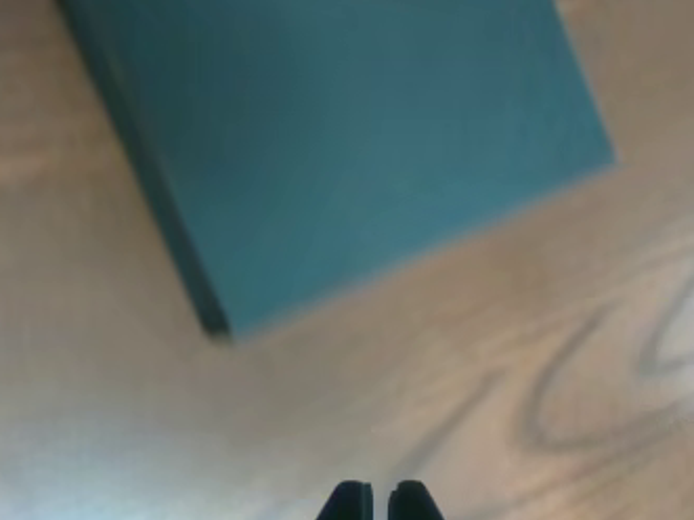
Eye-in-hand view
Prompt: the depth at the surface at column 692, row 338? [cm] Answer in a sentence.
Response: I'd estimate 43.0 cm.

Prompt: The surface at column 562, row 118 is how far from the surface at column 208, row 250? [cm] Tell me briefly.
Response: Approximately 17.5 cm.

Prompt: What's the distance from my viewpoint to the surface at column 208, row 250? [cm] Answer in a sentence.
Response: Its depth is about 25.7 cm.

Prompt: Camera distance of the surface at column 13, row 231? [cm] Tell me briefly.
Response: 31.3 cm.

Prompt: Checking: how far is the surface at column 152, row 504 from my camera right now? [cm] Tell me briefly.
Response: Looks like 31.8 cm.

